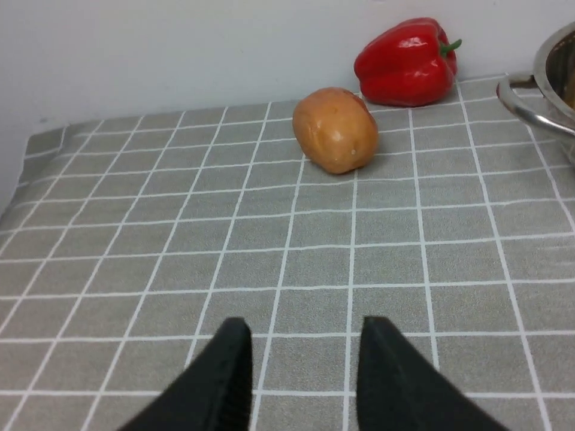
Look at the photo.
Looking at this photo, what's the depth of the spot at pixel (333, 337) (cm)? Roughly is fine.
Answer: 31
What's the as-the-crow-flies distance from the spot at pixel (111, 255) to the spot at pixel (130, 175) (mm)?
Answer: 110
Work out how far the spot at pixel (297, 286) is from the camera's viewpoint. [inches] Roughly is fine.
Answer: 14
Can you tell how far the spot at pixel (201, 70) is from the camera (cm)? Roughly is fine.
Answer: 56
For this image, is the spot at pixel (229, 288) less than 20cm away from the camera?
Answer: No.
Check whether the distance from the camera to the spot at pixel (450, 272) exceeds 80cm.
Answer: No.
